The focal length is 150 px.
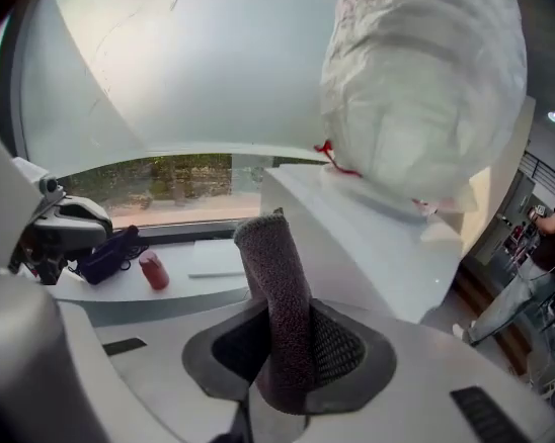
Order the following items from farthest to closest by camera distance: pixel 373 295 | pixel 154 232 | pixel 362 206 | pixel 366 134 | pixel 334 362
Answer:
pixel 154 232
pixel 362 206
pixel 366 134
pixel 373 295
pixel 334 362

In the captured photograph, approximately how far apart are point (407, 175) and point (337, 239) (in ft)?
0.30

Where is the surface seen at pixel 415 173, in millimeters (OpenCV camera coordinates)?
(124, -45, 104)

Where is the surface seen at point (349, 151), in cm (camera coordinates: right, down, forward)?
(8.8, -8.8, 16.8)

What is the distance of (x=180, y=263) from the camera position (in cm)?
58.4

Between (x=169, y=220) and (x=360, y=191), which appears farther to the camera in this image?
(x=169, y=220)

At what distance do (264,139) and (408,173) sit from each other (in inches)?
24.57

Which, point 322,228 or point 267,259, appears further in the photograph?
point 322,228

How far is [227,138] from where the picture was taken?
0.57 m

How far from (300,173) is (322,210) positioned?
0.326 ft

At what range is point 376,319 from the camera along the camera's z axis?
61 millimetres

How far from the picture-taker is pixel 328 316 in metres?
0.07

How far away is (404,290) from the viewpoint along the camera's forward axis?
0.269 ft

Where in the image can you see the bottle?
[423,81]

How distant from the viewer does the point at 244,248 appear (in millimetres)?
98

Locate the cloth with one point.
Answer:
(276, 295)

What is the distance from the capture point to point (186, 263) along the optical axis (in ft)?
1.93

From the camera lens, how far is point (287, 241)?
0.10 metres

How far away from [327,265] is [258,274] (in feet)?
0.23
